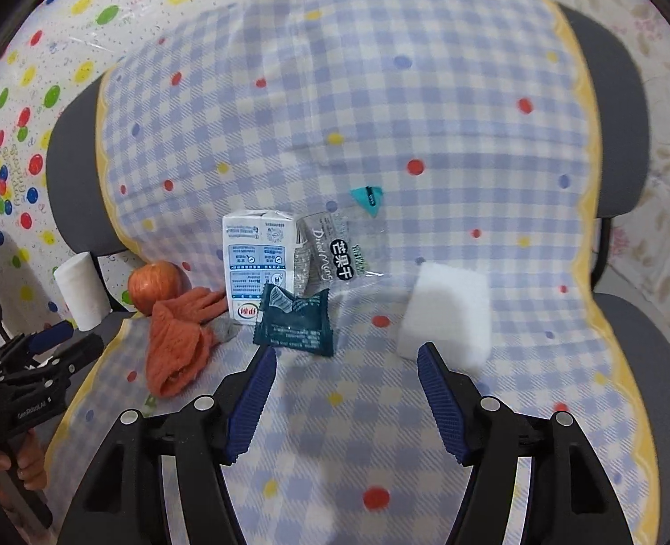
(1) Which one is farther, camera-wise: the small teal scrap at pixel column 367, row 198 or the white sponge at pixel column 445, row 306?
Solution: the small teal scrap
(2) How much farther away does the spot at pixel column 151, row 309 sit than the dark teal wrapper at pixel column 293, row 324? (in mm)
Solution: approximately 74 millimeters
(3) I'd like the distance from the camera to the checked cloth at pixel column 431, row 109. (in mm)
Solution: approximately 195 millimeters
